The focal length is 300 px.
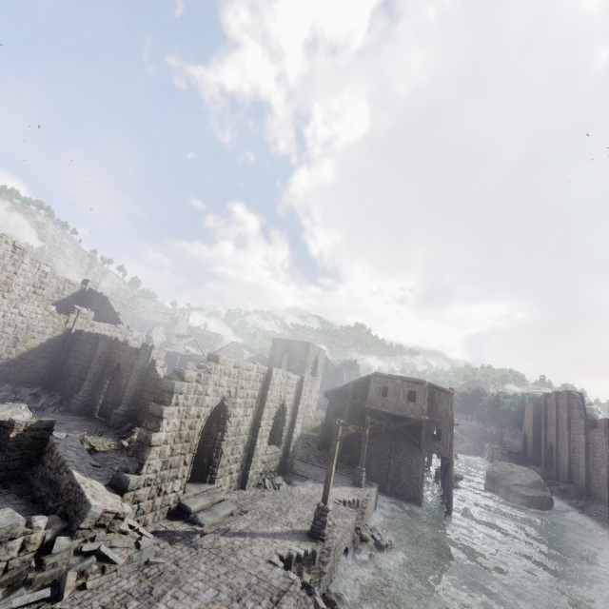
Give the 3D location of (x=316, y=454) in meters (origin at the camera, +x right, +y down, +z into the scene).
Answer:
(1.18, 14.91, 30.30)

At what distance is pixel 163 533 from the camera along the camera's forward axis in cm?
1090

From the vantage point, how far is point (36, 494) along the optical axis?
1006cm

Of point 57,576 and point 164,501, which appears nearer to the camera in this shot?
point 57,576

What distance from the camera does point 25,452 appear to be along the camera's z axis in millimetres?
11219

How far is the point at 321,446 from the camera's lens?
31531mm

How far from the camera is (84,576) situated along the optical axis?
792 cm

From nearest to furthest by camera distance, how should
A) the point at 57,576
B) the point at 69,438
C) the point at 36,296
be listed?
the point at 57,576, the point at 69,438, the point at 36,296

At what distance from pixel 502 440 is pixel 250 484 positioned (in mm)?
84070

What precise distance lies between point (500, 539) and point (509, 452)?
4545 centimetres

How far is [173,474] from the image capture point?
12117 millimetres

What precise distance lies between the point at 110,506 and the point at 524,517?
37891 millimetres

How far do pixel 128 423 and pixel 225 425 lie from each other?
8917mm

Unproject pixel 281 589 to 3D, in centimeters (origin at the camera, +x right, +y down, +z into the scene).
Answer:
(-71, 871, 930)

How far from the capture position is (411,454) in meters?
26.4

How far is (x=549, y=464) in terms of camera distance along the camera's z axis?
48.4m

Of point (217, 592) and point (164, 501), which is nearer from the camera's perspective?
point (217, 592)

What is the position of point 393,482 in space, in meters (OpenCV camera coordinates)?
(7.64, 15.32, 26.14)

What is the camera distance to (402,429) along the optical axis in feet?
87.1

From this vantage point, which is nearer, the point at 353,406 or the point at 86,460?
the point at 86,460

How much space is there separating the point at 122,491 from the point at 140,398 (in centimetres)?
1240

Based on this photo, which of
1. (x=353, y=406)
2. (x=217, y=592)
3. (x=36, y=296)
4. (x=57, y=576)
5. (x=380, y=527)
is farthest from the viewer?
(x=353, y=406)

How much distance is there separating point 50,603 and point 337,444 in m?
10.2
